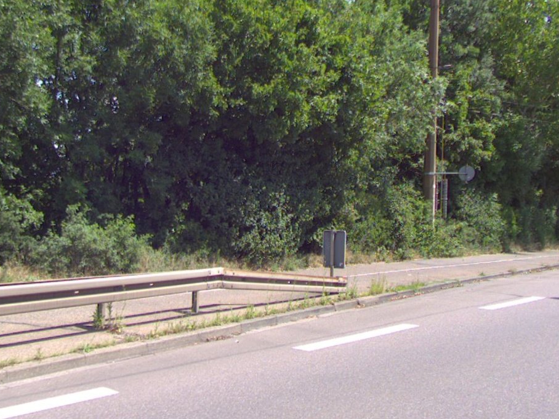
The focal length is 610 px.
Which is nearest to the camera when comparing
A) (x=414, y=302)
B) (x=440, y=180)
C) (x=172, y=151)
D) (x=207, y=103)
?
(x=414, y=302)

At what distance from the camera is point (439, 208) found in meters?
27.1

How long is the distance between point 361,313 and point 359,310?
0.50 meters

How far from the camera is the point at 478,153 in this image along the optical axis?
96.4 feet

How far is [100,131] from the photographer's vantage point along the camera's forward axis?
13.3m

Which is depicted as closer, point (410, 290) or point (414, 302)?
point (414, 302)

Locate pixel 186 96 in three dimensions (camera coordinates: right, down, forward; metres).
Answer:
(-2.09, -2.44, 13.61)

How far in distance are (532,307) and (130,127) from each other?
8.92 metres

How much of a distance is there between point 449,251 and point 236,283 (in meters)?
18.6

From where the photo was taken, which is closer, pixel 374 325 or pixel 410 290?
pixel 374 325

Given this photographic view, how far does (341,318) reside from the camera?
10.3m

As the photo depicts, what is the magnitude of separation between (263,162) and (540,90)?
20710 millimetres

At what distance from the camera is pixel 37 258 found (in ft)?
38.3

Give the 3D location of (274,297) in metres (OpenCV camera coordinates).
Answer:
(-0.12, 1.57, 11.47)

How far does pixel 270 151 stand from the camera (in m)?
17.7

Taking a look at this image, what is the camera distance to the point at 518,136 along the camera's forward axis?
3191cm

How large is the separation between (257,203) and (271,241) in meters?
1.09

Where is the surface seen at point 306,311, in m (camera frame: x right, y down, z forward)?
(0.43, 1.67, 10.60)

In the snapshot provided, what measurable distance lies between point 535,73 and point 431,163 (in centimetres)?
1072

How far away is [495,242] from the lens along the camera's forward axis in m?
31.4

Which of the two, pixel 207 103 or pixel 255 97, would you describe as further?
pixel 255 97

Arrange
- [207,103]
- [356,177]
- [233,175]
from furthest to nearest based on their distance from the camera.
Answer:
[356,177] → [233,175] → [207,103]

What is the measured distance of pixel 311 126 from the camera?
1784cm
